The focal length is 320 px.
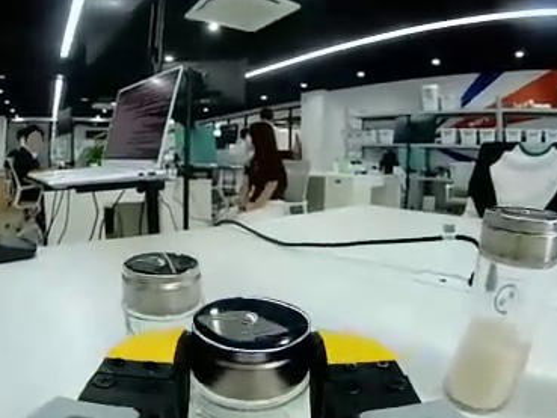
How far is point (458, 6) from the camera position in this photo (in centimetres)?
280.6

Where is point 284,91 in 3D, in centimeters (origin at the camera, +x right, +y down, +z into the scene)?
(13.1, -212.7, 550.8)

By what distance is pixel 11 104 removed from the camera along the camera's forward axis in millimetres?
4560

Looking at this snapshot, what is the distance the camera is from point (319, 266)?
44.2cm

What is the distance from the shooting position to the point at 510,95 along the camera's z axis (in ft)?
12.013

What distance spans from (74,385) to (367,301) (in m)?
0.284

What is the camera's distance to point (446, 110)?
4.331 meters

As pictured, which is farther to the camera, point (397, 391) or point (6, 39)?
point (6, 39)

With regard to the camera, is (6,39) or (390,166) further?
(390,166)

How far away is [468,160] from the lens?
4.201 metres

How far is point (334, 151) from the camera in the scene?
5495 millimetres

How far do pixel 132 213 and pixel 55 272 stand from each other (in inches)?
73.69

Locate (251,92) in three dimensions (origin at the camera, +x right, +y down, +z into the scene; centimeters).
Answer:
(-47.3, -210.5, 550.1)

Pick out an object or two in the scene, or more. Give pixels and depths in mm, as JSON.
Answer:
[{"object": "white bench", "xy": [12, 326], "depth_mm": 195}, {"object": "upright seasoning bottle", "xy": [249, 396], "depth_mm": 93}]

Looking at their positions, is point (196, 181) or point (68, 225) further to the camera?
point (196, 181)

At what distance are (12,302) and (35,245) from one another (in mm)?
178

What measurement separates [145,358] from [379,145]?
550.3 cm

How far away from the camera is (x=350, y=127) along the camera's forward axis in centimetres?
545.3
